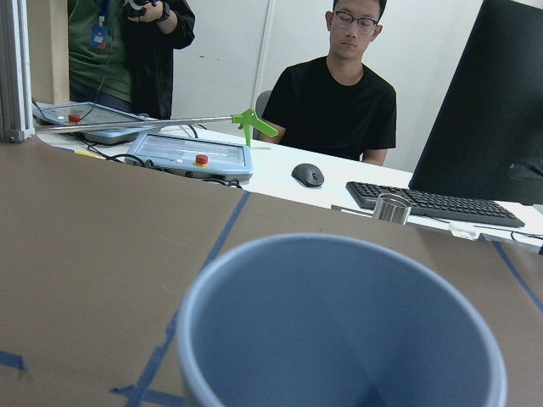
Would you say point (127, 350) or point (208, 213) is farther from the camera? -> Point (208, 213)
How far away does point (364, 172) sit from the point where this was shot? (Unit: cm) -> Roughly 119.6 cm
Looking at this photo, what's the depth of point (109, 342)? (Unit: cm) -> Roughly 31.0 cm
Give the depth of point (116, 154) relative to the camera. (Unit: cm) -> Roughly 91.0 cm
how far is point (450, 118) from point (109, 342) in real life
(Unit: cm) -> Roughly 57.4 cm
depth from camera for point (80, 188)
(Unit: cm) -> Roughly 54.2 cm
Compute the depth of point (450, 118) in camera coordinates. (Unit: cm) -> Roughly 62.5 cm
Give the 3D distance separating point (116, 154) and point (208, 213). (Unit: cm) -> Roughly 47.2 cm
